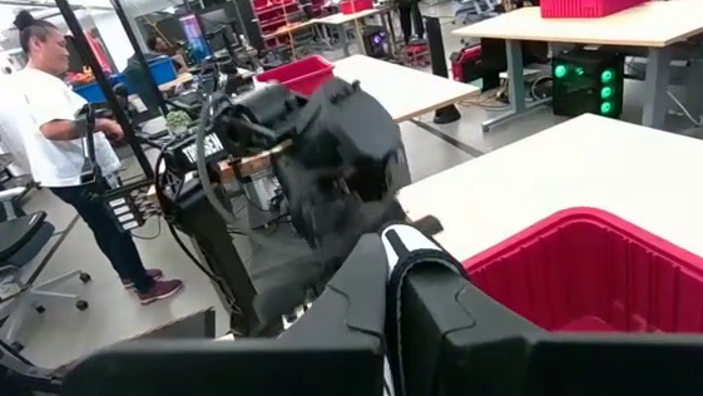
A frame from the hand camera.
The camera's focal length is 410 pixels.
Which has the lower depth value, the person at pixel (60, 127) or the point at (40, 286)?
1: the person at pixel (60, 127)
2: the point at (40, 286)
1
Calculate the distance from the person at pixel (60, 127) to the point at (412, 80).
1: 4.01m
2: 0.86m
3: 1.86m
3
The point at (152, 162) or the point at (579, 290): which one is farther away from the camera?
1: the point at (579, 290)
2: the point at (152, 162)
2
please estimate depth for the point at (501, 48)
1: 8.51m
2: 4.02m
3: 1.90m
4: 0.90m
2
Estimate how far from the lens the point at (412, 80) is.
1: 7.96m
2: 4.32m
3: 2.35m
3
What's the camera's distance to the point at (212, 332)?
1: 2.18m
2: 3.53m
1
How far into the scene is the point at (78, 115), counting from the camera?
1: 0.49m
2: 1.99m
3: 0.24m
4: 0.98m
2
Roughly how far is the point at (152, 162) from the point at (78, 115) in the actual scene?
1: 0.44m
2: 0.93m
1
